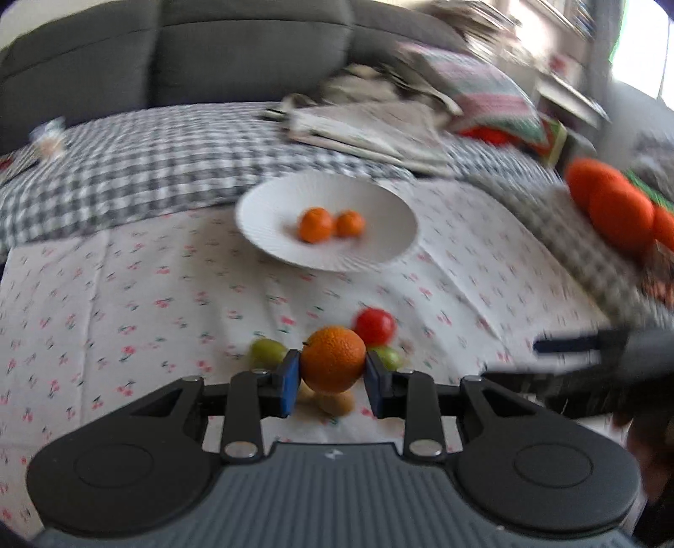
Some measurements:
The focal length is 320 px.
Camera distance of the point at (240, 302) (millimetres)? Reply in plain English. Answer: Roughly 289mm.
I need to know if the point at (334, 346) is closer than 220mm to the camera. Return a boolean. Answer: true
need distance the point at (554, 344) to the point at (412, 347)
I need it in millimetres. Reply in plain English. Answer: About 129mm apart.
Please estimate how far the point at (332, 323) lies from the point at (469, 229). I need it in millimetres. Reply in plain English. Answer: Looks like 277mm.
I'm wondering how far the point at (240, 302) is from the point at (334, 346). I need it in millimetres. Reply in plain English. Answer: It's about 180mm.
